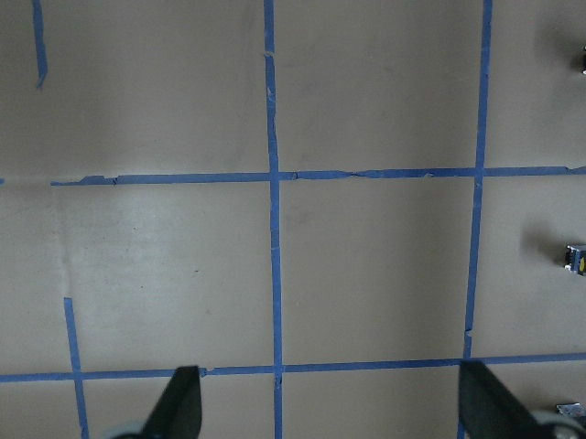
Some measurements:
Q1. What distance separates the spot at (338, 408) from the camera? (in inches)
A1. 21.5in.

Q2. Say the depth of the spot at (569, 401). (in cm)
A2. 56.0cm.

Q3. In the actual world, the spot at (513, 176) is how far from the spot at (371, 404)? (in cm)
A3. 33.3cm.

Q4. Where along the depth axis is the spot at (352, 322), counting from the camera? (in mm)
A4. 525mm.

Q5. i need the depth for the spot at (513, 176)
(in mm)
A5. 499mm.

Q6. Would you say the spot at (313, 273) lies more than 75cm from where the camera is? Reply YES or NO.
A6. NO.

